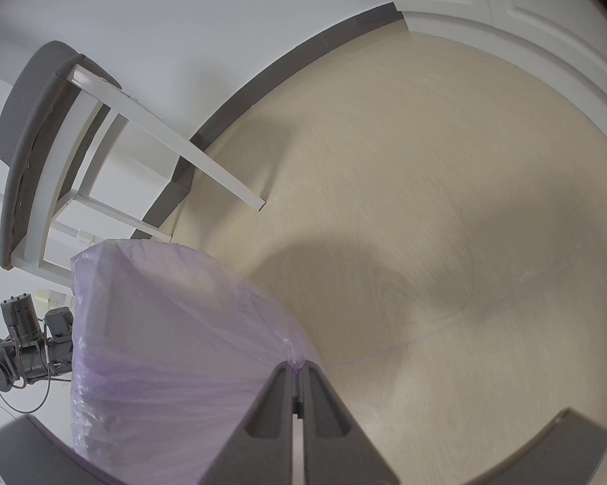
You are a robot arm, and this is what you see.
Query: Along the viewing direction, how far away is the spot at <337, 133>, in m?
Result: 0.389 meters
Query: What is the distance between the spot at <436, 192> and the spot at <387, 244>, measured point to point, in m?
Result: 0.101 meters
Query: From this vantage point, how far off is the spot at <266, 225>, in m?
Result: 0.385 meters
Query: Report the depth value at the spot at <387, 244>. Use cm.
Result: 24.6 centimeters
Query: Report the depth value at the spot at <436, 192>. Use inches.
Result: 9.3 inches
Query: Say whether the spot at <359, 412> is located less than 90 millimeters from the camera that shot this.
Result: No
